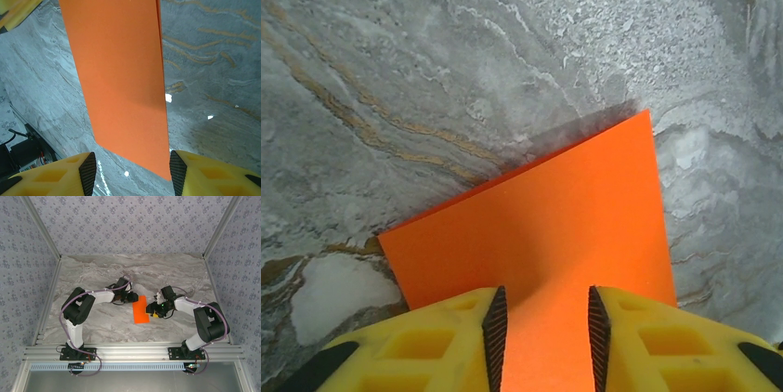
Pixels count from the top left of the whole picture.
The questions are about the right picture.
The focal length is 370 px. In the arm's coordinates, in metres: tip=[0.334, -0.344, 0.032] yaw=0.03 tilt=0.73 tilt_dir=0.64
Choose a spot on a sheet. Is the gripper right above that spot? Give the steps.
Sheet: pixel (548, 225)
Spot straight below the gripper: (516, 287)
Offset right in the picture ≈ 0.011 m
Offset up in the picture ≈ 0.018 m
Picture right, in the arm's axes = (cos(yaw), sin(yaw)) = (cos(0.03), sin(0.03)) = (1.000, 0.030)
Picture up, in the arm's axes = (-sin(yaw), cos(yaw)) = (-0.030, 1.000)
Move = offset right · picture right + offset up · picture up = 0.011 · (1.000, 0.030) + 0.018 · (-0.030, 1.000) = (0.010, 0.018) m
New position = tip + move = (0.334, -0.344) + (0.010, 0.018) = (0.344, -0.326) m
Length of the move = √(0.010² + 0.018²) = 0.021 m
Lined up (within 0.02 m)? 0.021 ≥ 0.02, so no
